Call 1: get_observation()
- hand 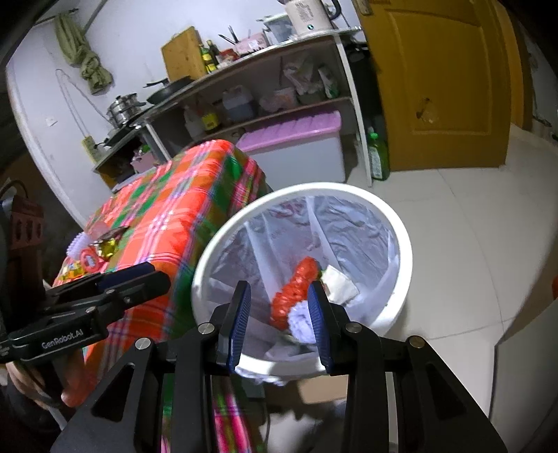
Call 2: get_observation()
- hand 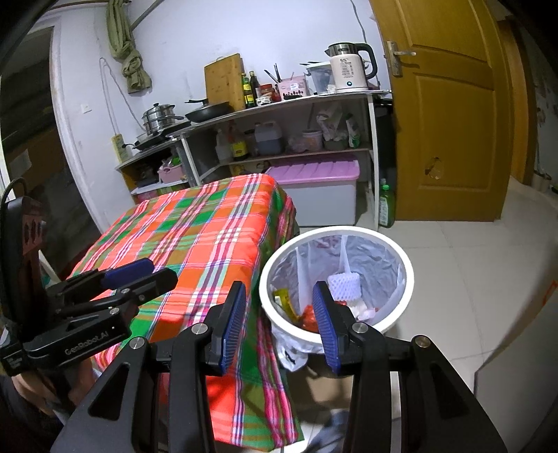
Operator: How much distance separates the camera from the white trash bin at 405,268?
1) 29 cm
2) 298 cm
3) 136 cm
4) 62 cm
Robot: 1)
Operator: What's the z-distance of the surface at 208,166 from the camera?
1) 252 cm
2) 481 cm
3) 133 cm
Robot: 3)
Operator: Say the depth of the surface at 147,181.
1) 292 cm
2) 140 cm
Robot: 2)
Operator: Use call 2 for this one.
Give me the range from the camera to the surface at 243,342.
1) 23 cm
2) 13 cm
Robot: 1)
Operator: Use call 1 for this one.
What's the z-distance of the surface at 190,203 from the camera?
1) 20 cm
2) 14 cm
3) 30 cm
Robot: 3)
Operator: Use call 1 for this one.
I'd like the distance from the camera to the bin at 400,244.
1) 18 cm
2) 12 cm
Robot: 1)
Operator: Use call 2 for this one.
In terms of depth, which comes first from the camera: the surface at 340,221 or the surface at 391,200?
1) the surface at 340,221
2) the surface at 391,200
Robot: 2)
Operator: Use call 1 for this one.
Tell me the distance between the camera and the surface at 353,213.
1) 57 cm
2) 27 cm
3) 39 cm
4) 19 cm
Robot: 2)
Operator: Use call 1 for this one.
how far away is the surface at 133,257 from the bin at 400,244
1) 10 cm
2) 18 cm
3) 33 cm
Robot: 3)
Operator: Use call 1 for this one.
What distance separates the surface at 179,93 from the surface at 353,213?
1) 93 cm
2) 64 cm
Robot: 1)
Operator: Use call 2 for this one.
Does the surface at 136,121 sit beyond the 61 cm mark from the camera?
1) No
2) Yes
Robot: 2)
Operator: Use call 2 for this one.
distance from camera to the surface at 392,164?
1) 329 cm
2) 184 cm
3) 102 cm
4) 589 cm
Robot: 3)
